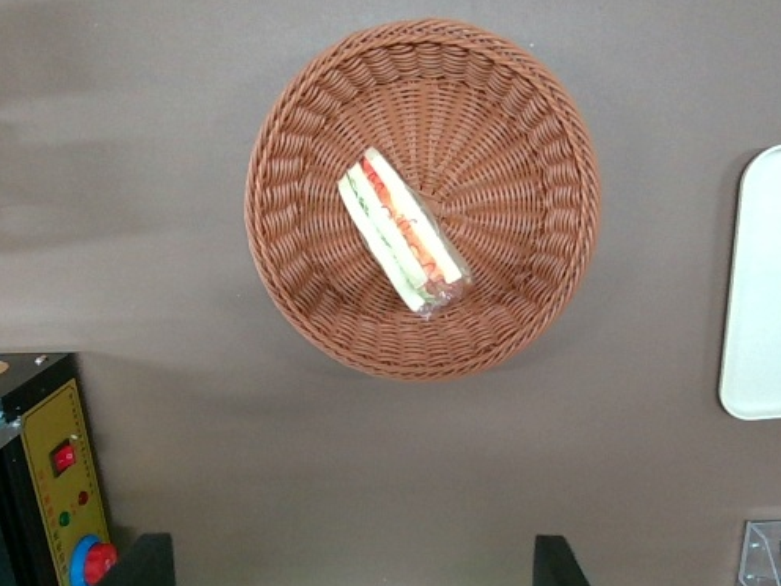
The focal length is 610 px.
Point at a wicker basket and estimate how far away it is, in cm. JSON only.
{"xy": [482, 131], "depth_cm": 51.9}
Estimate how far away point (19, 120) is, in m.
0.53
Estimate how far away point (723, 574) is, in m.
0.69
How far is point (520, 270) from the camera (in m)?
0.56
